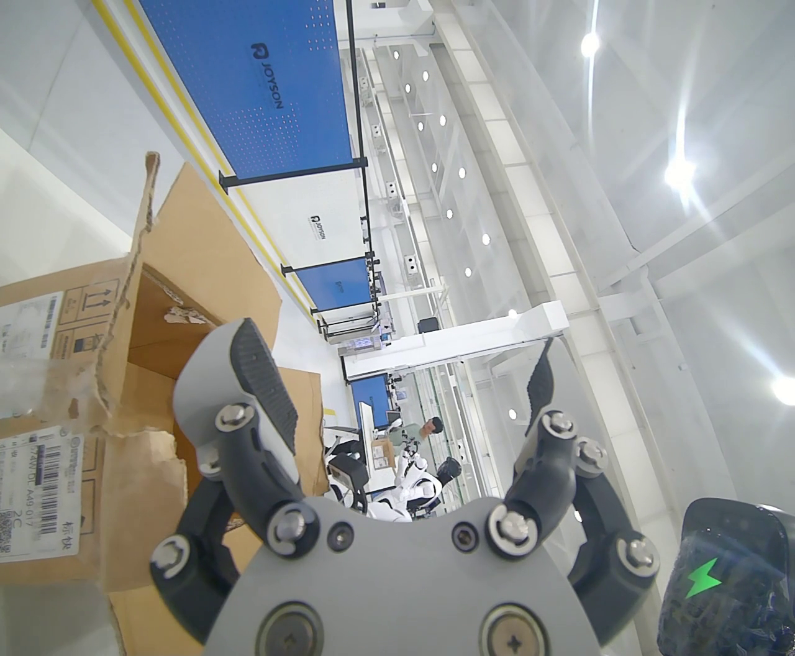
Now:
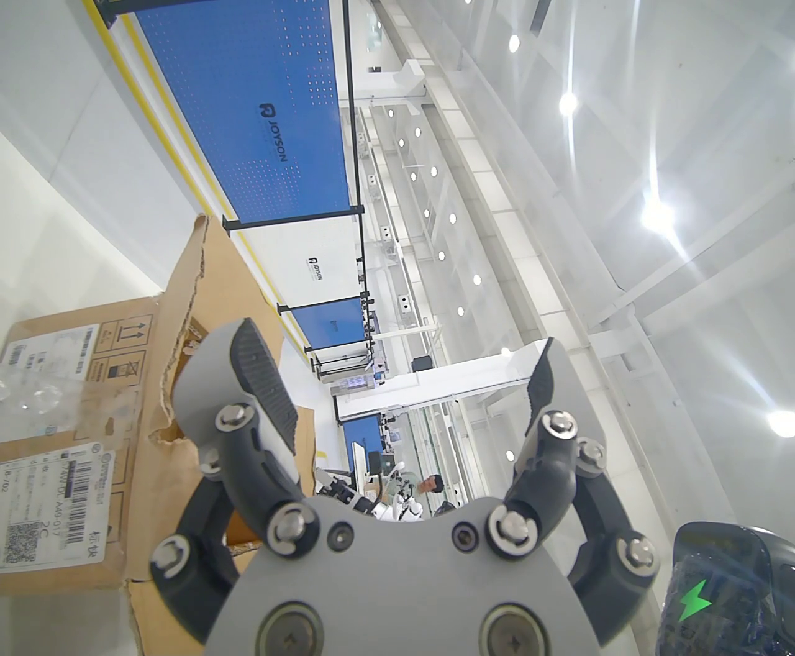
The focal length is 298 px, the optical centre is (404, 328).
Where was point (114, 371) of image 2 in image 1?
[80, 345]
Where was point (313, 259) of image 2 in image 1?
[315, 218]
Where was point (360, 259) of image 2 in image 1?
[364, 218]
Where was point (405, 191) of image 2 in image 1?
[412, 143]
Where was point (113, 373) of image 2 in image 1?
[79, 346]
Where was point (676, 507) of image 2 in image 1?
[672, 467]
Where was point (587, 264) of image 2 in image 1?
[602, 223]
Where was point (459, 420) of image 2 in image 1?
[464, 381]
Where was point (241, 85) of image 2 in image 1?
[230, 22]
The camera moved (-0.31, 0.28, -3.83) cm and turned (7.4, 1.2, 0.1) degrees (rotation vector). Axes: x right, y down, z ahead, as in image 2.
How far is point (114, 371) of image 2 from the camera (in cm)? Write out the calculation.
In image 1: (80, 345)
Lens distortion: too large to triangulate
Depth ≈ 23.7 cm
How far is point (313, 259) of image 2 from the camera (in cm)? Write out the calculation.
In image 1: (315, 218)
Lens distortion: small
Without the rotation = (315, 218) rotated by (-7.4, -1.2, -0.1) degrees = (312, 260)
Shift in x = 312 - 313 = -1 px, too small to triangulate
Depth ≈ 299.6 cm
